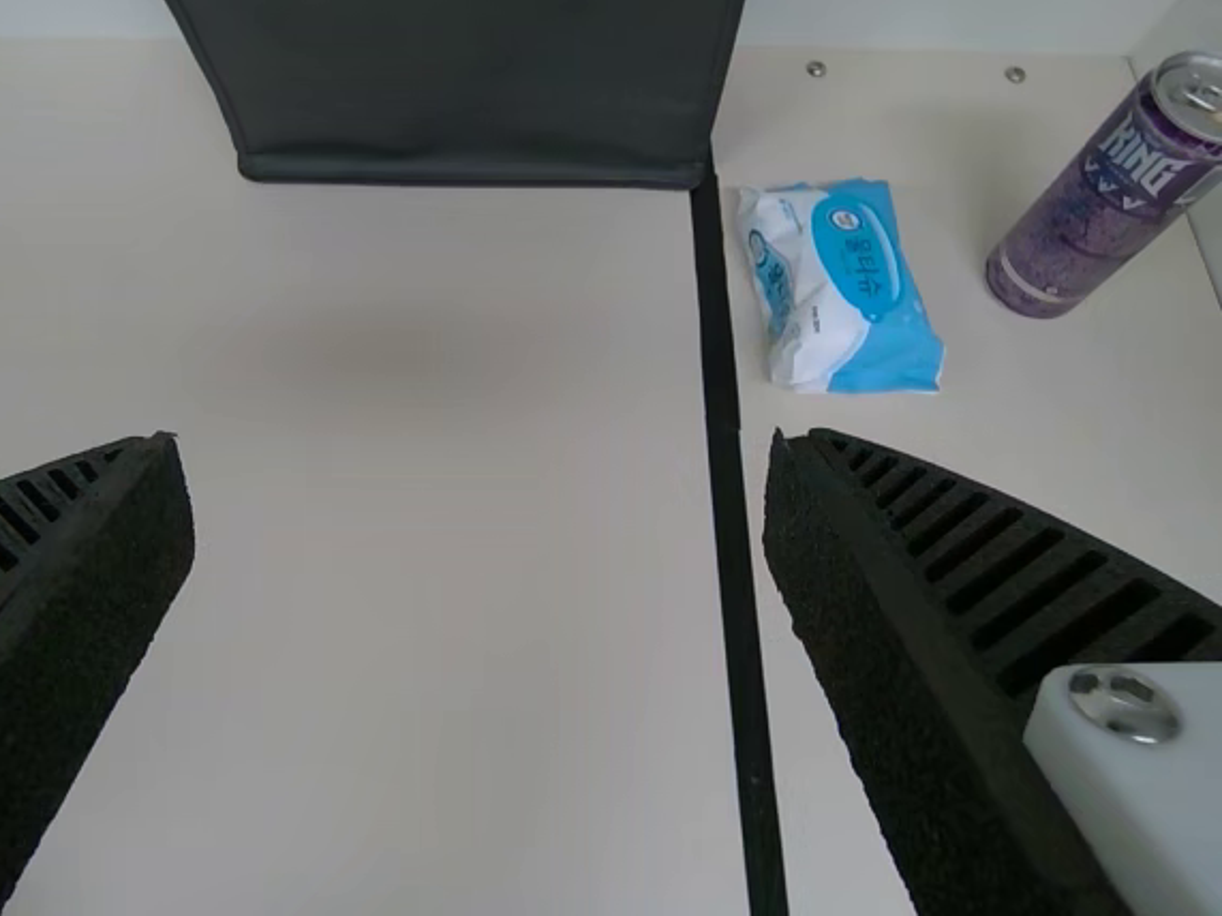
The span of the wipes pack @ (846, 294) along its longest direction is 12 centimeters.
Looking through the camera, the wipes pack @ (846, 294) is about 44 centimeters away.
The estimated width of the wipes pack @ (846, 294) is 8 centimeters.
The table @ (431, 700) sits 41 centimeters from the camera.
